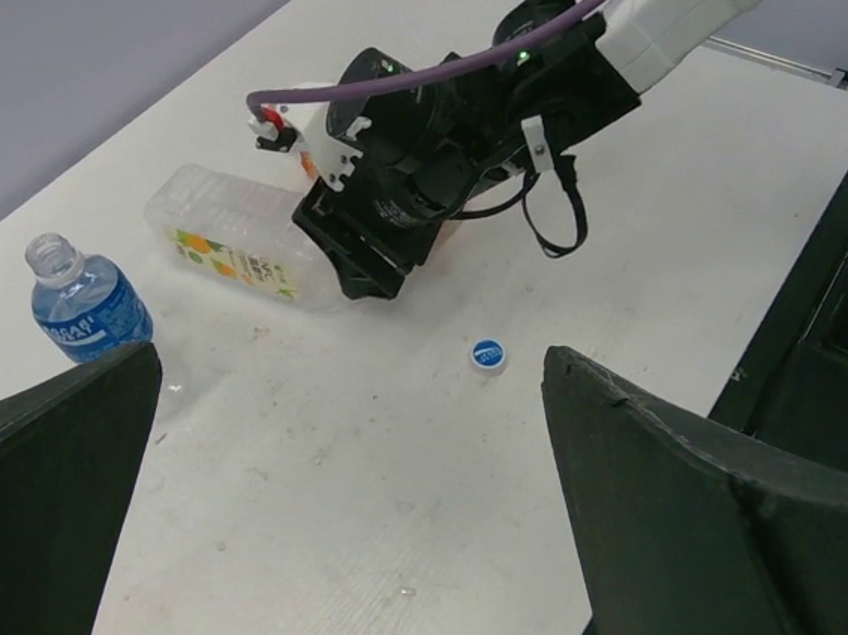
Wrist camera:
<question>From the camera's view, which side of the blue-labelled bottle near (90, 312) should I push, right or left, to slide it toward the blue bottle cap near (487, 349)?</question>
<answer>Left</answer>
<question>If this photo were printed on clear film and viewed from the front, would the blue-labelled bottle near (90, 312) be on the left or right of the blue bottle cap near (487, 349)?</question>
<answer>Left</answer>
